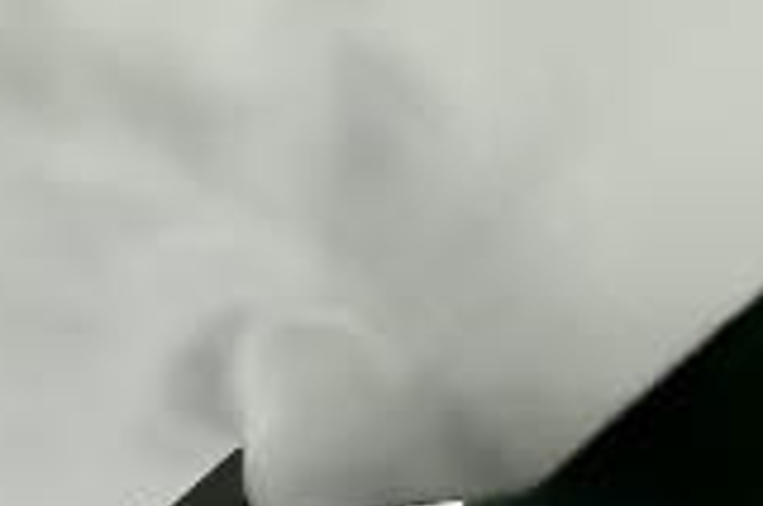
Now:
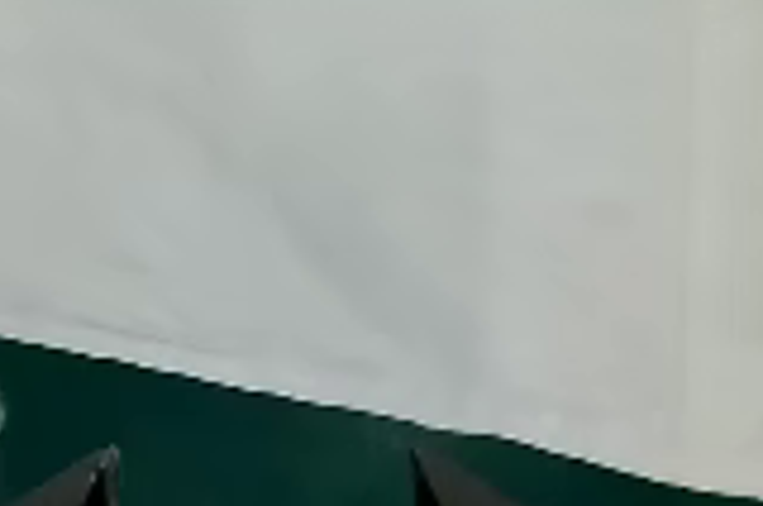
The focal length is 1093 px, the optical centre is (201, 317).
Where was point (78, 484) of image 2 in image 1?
on the gripper
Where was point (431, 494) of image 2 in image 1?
on the gripper
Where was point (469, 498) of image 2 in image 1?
on the gripper
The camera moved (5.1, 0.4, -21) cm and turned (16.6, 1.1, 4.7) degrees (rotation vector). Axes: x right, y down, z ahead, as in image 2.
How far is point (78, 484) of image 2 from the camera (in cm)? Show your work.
In image 1: it moves with the camera, so can't triangulate
Estimated depth ≈ 15.1 cm
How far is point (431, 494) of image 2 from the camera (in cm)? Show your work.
In image 1: it moves with the camera, so can't triangulate
Estimated depth ≈ 14.8 cm
